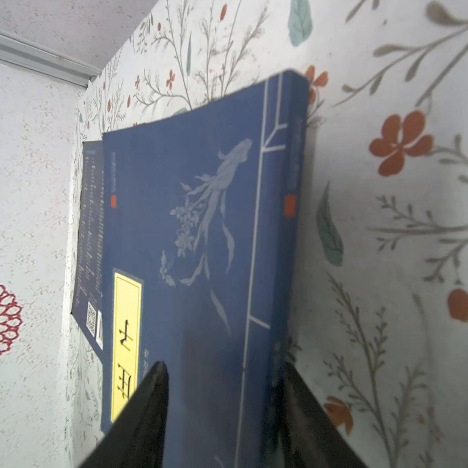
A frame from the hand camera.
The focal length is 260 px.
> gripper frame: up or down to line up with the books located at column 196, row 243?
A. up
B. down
A
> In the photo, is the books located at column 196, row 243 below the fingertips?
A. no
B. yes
A
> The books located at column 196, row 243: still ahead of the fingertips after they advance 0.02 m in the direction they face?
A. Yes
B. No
A
